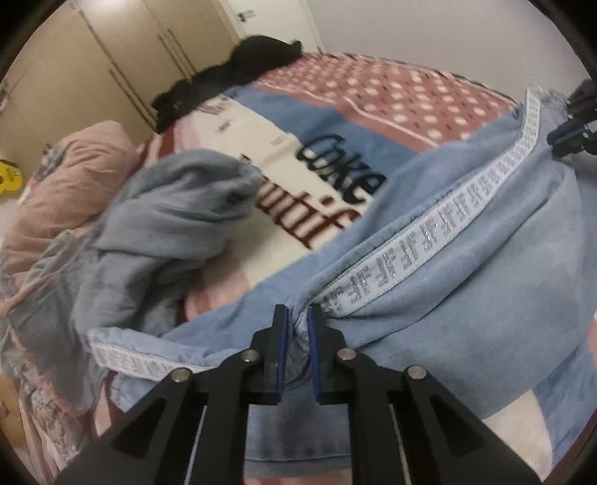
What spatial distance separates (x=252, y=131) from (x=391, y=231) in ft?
1.138

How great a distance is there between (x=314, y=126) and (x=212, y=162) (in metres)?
0.184

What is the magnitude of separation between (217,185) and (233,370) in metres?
0.147

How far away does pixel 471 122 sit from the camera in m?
0.204

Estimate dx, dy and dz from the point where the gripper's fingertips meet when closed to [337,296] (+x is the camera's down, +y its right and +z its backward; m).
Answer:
(-0.009, 0.024, -0.001)

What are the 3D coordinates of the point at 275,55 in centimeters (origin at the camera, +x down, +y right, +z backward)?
(-68.7, -7.6, -58.0)

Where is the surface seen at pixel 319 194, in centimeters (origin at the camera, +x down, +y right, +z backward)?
(-5.9, 2.3, -23.2)

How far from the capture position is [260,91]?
0.519m

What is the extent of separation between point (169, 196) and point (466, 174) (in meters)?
0.255

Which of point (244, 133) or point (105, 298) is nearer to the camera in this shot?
point (105, 298)

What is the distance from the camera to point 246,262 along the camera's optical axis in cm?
22.0

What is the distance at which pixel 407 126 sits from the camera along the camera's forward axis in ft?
0.791

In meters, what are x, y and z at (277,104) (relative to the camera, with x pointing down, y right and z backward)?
(-0.311, -0.040, -0.411)

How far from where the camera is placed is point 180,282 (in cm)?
22.4

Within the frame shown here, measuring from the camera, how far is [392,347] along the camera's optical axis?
0.115m

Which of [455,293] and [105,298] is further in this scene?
[105,298]

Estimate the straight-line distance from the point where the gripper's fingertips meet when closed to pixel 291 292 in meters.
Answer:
0.047

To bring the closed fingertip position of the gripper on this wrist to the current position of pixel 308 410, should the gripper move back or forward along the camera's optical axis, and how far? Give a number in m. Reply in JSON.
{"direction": "back", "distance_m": 0.022}

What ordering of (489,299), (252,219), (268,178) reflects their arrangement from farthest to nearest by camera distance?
1. (268,178)
2. (252,219)
3. (489,299)

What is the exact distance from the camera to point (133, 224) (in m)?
0.168

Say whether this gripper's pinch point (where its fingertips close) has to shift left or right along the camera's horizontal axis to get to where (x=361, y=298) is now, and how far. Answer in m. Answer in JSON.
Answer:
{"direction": "right", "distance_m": 0.038}

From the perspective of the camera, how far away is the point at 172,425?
41 mm

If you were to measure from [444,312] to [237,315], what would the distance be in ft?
0.508

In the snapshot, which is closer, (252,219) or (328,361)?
(328,361)

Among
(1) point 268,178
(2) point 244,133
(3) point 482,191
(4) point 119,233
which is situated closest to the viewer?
(3) point 482,191

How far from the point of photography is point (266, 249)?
21.9 cm

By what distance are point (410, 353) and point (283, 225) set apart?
0.539 feet
